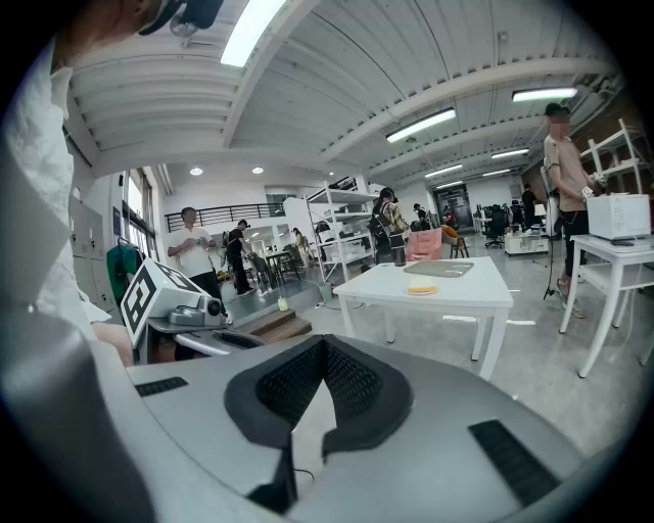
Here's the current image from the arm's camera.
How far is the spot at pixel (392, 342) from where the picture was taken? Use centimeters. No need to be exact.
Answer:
Looks like 133 centimeters.
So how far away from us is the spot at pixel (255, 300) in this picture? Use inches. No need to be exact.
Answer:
Looks like 107 inches.
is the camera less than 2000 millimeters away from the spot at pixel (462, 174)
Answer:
Nope
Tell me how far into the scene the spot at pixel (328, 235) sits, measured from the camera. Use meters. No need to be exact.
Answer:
The spot at pixel (328, 235) sits about 2.98 meters away.
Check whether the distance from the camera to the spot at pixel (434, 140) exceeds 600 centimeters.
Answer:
Nope
